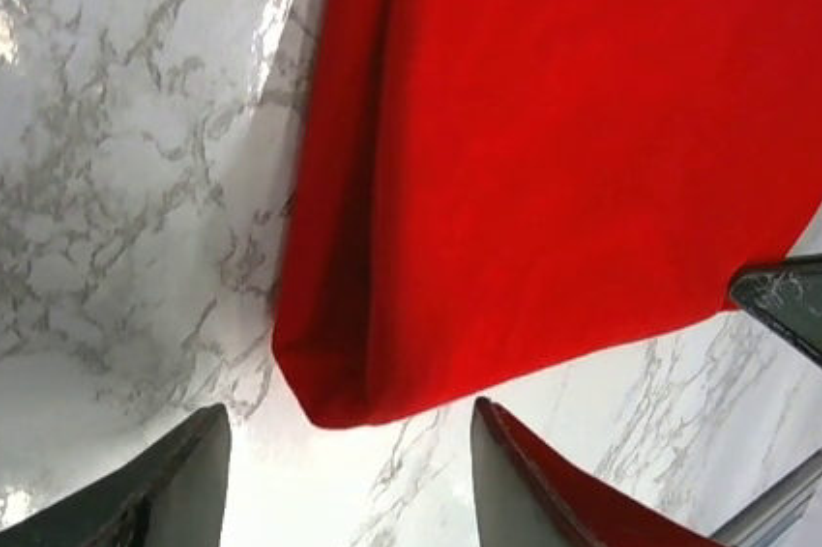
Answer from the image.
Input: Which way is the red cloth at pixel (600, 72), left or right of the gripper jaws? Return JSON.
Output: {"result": "right"}
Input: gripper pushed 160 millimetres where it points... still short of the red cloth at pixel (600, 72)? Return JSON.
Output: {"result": false}
